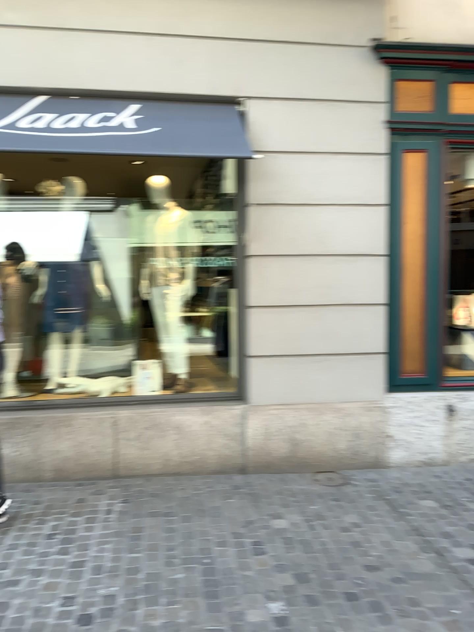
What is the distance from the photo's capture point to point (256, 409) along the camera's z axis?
14.0 feet

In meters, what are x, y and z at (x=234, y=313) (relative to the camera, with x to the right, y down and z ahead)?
(-0.03, 0.00, 4.31)

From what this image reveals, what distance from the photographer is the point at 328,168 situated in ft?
13.8

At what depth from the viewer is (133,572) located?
2807mm

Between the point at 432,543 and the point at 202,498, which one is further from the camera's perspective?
the point at 202,498

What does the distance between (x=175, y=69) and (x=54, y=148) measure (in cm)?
116

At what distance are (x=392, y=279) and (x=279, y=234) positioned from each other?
1.03m

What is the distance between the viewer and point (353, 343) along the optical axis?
4332 millimetres

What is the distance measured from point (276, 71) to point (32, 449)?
3.46 meters

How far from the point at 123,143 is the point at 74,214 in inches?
47.8

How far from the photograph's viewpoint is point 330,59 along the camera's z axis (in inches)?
164

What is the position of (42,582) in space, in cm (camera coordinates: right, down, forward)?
(-100, 138, 271)

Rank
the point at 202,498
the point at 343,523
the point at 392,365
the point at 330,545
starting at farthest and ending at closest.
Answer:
the point at 392,365, the point at 202,498, the point at 343,523, the point at 330,545

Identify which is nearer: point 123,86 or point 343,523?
point 343,523

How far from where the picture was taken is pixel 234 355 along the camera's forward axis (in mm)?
4359

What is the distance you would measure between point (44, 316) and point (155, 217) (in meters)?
1.26

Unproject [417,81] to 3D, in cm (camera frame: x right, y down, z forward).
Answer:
(146, -189, 429)

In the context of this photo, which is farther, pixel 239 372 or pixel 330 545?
pixel 239 372

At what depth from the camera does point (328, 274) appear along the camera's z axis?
427 cm

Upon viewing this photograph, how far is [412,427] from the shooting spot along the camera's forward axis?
443 cm

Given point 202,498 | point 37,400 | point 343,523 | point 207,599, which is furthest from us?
point 37,400

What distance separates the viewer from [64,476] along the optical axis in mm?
4070

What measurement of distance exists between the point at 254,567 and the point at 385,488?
58.3 inches
